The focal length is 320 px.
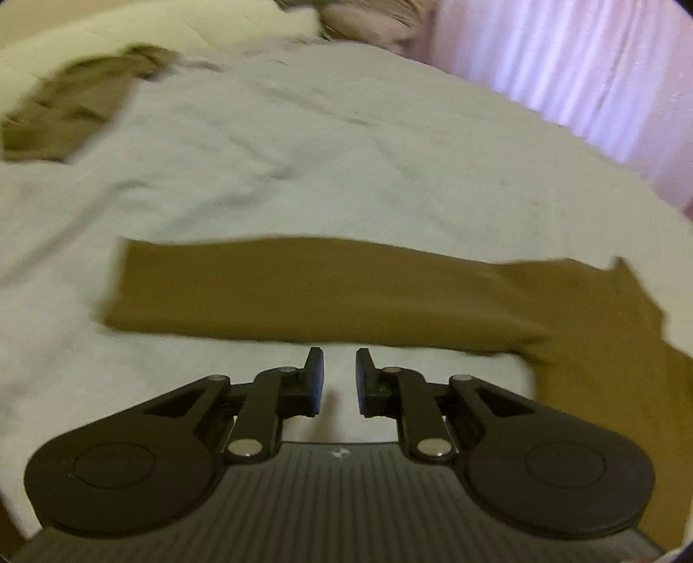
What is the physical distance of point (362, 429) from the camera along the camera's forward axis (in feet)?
0.592

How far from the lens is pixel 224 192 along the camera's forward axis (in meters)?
0.302

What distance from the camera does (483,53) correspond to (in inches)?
46.26

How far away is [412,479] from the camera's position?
0.169ft

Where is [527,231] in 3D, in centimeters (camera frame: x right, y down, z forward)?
(23.6, -6.3, 36.4)

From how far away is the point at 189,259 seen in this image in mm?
233

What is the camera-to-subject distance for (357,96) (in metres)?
0.560

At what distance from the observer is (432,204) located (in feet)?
1.169

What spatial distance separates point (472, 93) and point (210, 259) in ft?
2.985

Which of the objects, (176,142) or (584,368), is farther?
(176,142)

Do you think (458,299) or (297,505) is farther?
(458,299)

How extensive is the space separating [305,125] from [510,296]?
362mm

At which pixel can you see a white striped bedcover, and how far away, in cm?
[302,151], 38.3 cm

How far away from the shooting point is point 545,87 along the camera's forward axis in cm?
112.9

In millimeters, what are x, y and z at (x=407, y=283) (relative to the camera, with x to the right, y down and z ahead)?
(50, 3, 257)

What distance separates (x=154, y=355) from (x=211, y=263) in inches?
3.30

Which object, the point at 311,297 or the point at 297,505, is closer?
the point at 297,505

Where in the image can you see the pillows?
(151,30)

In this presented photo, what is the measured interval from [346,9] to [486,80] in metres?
0.763
